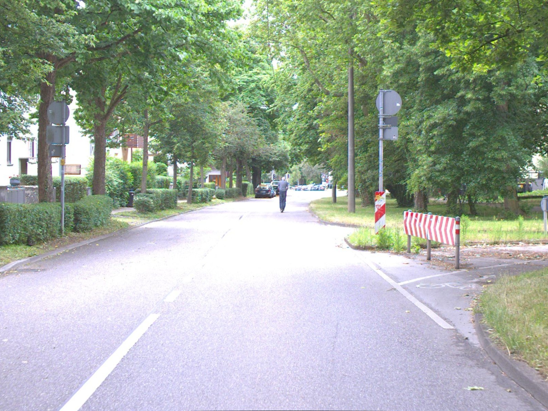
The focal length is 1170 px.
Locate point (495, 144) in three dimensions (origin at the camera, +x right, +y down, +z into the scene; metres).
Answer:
(7.74, -2.13, 40.91)

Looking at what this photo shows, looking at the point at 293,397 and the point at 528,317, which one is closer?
the point at 293,397

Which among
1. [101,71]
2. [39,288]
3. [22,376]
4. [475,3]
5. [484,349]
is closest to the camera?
[22,376]

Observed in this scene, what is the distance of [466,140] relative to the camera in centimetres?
4186

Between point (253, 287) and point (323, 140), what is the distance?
62.5 m

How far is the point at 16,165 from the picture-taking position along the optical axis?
52434 mm

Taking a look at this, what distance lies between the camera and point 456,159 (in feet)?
136

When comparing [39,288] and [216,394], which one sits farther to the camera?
[39,288]

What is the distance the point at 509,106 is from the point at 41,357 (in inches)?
1406

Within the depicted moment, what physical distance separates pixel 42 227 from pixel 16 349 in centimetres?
1514

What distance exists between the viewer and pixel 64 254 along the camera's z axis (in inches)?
980

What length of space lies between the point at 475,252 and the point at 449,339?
562 inches

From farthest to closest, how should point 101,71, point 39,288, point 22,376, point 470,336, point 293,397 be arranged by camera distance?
point 101,71 → point 39,288 → point 470,336 → point 22,376 → point 293,397

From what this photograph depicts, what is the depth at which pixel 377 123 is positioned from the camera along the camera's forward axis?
5501 cm

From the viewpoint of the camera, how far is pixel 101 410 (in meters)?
7.84

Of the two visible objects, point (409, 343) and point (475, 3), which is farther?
point (475, 3)

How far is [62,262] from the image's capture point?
22.5m

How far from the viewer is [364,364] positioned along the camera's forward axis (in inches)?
394

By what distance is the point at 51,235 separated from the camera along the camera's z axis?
86.7 ft

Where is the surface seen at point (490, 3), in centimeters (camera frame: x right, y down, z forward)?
(440, -408, 2385)

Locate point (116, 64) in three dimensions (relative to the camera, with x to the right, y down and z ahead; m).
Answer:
(-4.87, -4.32, 36.28)

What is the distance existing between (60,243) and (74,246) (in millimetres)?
491

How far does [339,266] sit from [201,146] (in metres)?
52.5
